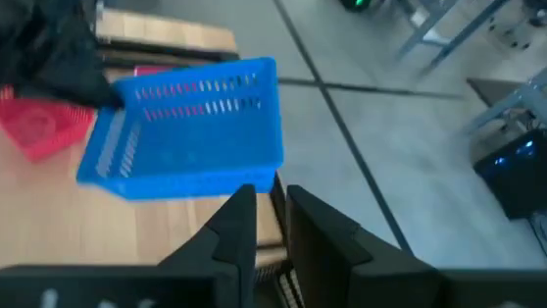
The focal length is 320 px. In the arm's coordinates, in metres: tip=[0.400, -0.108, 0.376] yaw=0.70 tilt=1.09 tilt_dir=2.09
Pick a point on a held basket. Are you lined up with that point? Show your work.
Held basket: pixel (191, 134)
Spot straight below the gripper: below the picture
Error right in the picture ≈ -0.005 m
Error up in the picture ≈ 0.149 m
Picture right, in the arm's axes = (cos(yaw), sin(yaw)) = (cos(0.70), sin(0.70)) = (0.765, 0.644)
Picture up, in the arm's axes = (-sin(yaw), cos(yaw)) = (-0.644, 0.765)
Move = error right · picture right + error up · picture up = -0.005 · (0.765, 0.644) + 0.149 · (-0.644, 0.765) = (-0.100, 0.111) m
New position = tip + move = (0.400, -0.108) + (-0.100, 0.111) = (0.300, 0.003) m
Length of the move = √((-0.100)² + 0.111²) = 0.149 m
Lined up (within 0.02 m)? 0.149 ≥ 0.02, so no
